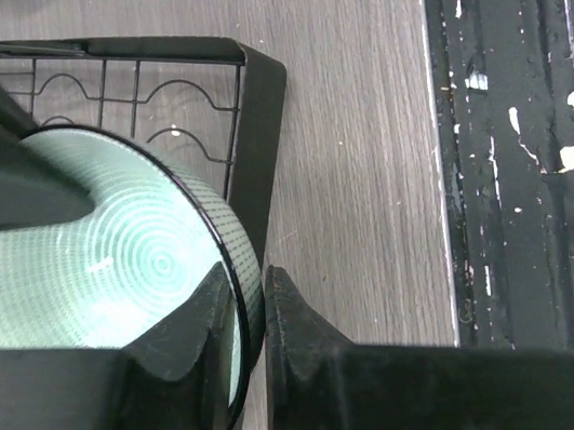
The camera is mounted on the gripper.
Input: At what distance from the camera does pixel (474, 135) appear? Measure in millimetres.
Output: Approx. 269 millimetres
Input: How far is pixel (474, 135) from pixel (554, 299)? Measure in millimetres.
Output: Approx. 98 millimetres
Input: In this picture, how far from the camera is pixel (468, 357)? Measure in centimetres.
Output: Approx. 3.5 centimetres
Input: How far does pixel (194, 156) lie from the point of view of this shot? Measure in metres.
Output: Approx. 0.339 metres
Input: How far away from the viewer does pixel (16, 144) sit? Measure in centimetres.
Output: Approx. 14.2 centimetres
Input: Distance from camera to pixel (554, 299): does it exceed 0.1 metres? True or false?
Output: True
